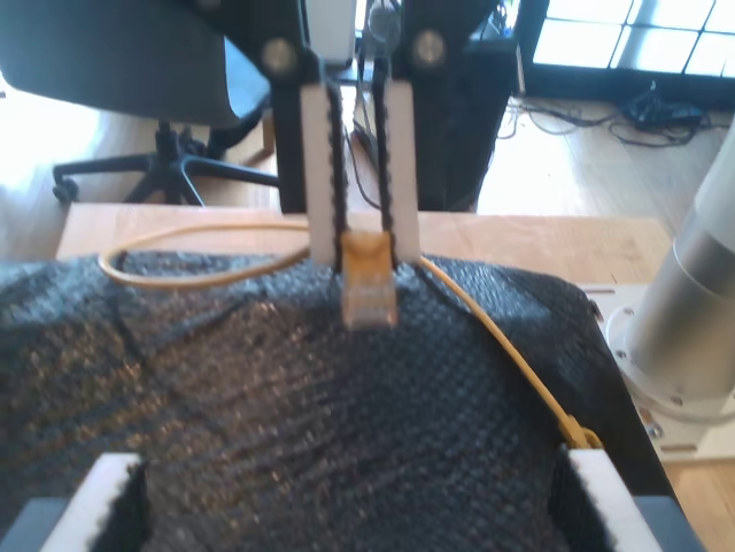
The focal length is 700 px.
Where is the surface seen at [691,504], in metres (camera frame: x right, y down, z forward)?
(0.228, 0.157, 0.499)

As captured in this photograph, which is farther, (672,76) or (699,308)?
(672,76)

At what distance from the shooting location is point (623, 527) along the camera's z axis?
3.97 inches

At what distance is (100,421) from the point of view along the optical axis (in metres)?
0.434

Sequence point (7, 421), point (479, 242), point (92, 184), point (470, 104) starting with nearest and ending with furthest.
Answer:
point (7, 421), point (479, 242), point (470, 104), point (92, 184)

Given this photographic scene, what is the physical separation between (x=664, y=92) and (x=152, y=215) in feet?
7.749

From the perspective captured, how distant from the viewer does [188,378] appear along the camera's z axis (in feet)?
1.515

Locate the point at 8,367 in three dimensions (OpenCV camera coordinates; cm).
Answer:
(-22.8, 5.4, 44.7)

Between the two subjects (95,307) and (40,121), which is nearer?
(95,307)

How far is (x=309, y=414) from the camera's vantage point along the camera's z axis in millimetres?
456

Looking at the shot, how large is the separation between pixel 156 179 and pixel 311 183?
1.552 meters

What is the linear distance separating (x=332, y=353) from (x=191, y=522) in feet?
0.476

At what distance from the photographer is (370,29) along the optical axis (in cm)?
191.9

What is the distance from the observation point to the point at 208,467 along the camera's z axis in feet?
1.391

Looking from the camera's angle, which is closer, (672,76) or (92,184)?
(92,184)

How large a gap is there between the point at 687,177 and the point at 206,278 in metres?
2.031

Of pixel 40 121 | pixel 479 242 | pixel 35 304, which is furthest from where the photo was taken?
pixel 40 121

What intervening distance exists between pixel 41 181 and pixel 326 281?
1.516m

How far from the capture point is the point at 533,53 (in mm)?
2401

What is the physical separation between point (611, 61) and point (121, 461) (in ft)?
8.678

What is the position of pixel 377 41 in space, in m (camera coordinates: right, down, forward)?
(0.023, -0.647, 1.908)

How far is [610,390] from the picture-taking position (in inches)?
19.62

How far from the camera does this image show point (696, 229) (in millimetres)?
491
